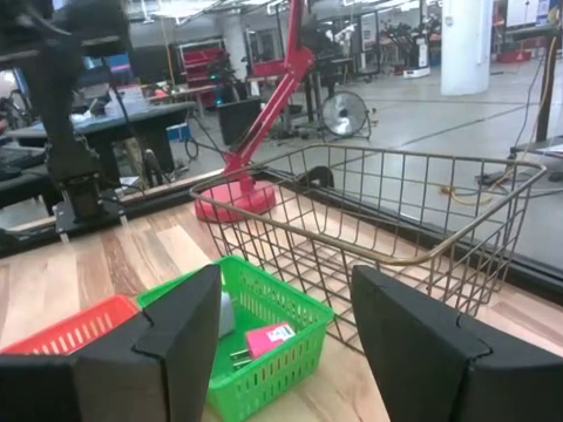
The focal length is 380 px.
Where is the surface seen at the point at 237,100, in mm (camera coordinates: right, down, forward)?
(-543, -1350, 4628)

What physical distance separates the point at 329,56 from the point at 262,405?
193.26 inches

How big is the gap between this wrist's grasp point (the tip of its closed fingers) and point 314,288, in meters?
0.324

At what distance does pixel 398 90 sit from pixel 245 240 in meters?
4.806

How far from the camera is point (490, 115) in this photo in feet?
13.818

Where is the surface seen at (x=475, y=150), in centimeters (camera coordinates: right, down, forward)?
(164.6, -51.6, 338.6)

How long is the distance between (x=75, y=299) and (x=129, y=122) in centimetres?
78.2

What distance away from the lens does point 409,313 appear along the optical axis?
7.7 centimetres

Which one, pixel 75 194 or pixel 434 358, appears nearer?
pixel 434 358

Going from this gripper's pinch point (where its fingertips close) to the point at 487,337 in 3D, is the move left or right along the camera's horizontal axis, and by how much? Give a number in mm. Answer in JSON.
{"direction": "right", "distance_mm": 34}

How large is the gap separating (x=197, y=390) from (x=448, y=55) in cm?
499.7

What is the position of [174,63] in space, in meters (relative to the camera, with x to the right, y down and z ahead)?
(-1.256, -1.718, 4.365)

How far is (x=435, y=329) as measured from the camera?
7.0cm

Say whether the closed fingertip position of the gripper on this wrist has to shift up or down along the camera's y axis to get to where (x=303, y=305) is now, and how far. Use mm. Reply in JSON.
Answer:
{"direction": "down", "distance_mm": 61}

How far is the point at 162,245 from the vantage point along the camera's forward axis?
58.2cm

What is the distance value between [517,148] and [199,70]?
3315 mm

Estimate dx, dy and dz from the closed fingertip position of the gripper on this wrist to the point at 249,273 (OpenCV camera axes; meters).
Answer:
(-0.035, 0.044, 0.276)

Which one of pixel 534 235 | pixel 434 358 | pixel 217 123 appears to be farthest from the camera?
pixel 217 123

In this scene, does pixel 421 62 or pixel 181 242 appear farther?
pixel 421 62

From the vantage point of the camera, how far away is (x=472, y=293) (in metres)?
0.356

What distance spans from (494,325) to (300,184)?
423 millimetres

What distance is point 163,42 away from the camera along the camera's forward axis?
426.9 cm

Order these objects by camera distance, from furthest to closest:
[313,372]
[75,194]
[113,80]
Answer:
1. [113,80]
2. [75,194]
3. [313,372]

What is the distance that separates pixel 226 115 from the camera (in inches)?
183.79

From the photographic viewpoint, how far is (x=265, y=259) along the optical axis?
0.480 meters

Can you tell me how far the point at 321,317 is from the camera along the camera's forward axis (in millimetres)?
308

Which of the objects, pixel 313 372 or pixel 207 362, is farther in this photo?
pixel 313 372
